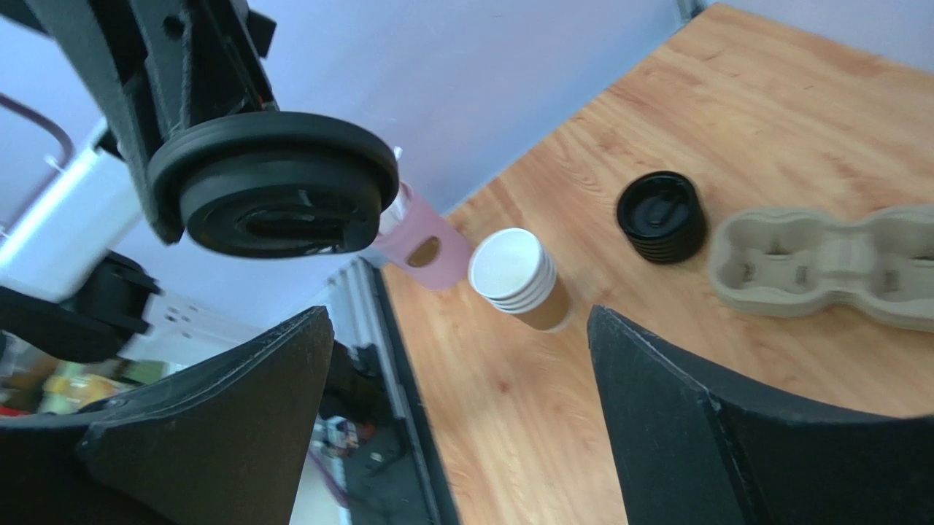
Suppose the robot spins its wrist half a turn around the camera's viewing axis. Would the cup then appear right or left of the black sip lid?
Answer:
right
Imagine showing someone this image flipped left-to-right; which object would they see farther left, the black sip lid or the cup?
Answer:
the black sip lid
